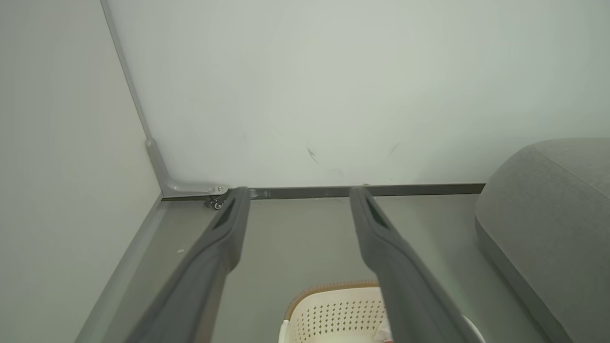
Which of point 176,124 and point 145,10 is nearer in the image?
point 145,10

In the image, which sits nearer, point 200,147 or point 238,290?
point 238,290

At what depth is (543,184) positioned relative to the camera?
500 millimetres

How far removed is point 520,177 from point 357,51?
19.28 inches

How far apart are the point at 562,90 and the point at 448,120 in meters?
0.370

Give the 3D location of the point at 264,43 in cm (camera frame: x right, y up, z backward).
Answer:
(-10.5, 33.2, -63.6)

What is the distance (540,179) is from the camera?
50.8cm

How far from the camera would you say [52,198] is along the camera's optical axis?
43.0 centimetres

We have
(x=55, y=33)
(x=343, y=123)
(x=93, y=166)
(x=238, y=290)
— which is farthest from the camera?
(x=343, y=123)

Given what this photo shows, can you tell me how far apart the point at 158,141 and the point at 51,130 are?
348 mm

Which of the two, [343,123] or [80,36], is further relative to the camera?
[343,123]

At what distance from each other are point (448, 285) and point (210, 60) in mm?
847

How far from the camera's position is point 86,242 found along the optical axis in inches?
20.03

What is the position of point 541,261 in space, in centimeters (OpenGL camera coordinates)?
(47.4, -18.1, -49.3)

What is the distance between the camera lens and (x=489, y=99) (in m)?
0.750

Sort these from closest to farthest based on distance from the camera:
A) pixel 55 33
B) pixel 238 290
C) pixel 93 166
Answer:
1. pixel 55 33
2. pixel 93 166
3. pixel 238 290

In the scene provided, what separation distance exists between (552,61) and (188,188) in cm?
117.3

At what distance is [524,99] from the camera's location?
2.466ft

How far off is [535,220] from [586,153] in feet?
0.558

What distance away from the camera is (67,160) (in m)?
0.462

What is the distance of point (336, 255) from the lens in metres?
0.721

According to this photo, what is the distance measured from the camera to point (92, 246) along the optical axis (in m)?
0.524

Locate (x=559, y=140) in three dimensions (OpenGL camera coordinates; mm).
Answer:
(589, 72, -555)
